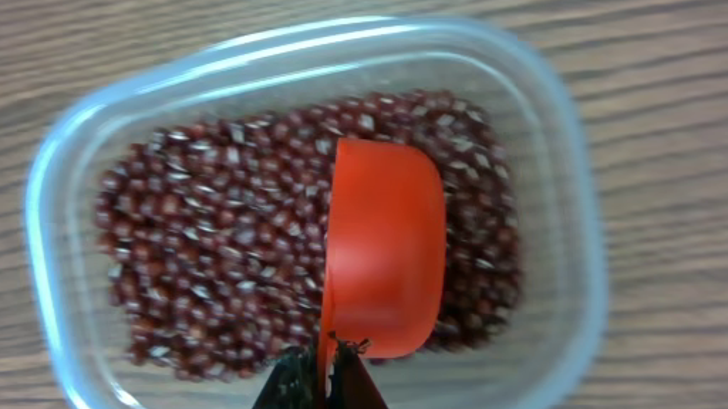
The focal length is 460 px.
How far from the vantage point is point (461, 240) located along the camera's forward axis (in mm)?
157

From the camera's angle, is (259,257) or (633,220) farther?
(633,220)

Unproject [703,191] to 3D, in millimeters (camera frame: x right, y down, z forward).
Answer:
(134, -5, 192)

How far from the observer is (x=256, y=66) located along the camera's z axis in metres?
0.195

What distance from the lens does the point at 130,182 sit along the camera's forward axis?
153 mm

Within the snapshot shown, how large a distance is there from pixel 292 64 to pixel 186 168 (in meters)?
0.069

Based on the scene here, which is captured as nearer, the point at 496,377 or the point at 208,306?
the point at 208,306

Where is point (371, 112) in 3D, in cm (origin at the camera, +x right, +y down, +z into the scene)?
(0.2, -3.1, 15.7)

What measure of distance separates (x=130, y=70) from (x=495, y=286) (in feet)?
0.579

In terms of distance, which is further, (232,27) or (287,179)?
(232,27)

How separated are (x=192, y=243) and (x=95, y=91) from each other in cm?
10.0

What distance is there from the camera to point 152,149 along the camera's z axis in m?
0.154

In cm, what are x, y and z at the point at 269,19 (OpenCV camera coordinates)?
(-4.1, -8.0, 19.5)

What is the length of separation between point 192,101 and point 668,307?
216 millimetres

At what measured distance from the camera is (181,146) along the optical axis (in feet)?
0.510

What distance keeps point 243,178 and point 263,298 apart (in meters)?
0.041

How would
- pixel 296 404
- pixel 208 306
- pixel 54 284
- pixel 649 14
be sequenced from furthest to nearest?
pixel 649 14
pixel 208 306
pixel 54 284
pixel 296 404

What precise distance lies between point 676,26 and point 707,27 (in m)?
0.011

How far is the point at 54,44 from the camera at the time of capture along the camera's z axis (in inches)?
7.82

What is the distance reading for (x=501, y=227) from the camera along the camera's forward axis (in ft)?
0.516

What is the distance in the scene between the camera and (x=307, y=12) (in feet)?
0.637

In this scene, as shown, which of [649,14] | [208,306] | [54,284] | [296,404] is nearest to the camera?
[296,404]

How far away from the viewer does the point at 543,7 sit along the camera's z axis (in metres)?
0.191
